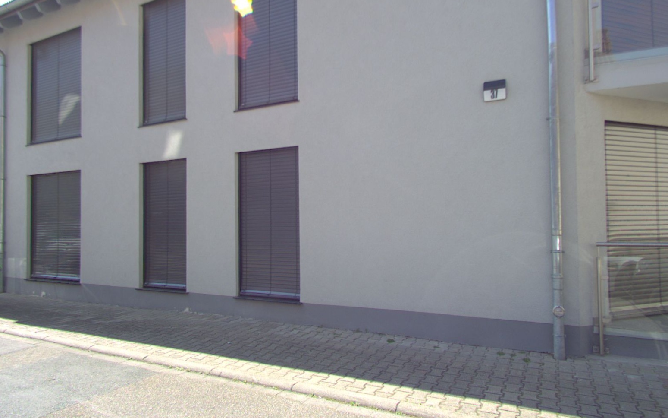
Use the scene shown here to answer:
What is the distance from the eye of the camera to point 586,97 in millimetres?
4700

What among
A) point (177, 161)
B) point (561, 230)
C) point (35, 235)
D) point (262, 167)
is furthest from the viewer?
point (35, 235)

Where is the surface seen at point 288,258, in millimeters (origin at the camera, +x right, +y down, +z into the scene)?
(-664, 708, 6272)

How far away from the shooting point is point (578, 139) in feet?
15.3

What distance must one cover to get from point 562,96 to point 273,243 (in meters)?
4.20

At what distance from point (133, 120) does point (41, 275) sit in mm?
4254

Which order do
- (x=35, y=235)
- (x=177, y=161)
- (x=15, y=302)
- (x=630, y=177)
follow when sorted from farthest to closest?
(x=35, y=235), (x=15, y=302), (x=177, y=161), (x=630, y=177)

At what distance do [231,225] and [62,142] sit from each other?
15.7 ft

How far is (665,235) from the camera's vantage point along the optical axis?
5278 millimetres

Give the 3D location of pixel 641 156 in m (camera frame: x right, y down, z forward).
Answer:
(3.64, -0.61, 5.14)

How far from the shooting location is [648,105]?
5.06m

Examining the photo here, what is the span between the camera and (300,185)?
6194 mm

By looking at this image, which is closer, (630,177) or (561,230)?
(561,230)

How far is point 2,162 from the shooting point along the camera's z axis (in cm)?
969

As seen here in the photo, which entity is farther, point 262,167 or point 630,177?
point 262,167

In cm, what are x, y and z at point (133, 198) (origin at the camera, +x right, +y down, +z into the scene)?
(-366, -18, 780)

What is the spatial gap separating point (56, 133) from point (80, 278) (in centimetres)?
307

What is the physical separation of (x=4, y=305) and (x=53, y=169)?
2734 millimetres

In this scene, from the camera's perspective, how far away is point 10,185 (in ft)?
31.6

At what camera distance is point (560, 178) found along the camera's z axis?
462 centimetres

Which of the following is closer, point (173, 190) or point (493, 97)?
point (493, 97)

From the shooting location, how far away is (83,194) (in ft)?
27.7

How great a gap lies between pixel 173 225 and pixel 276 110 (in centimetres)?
288
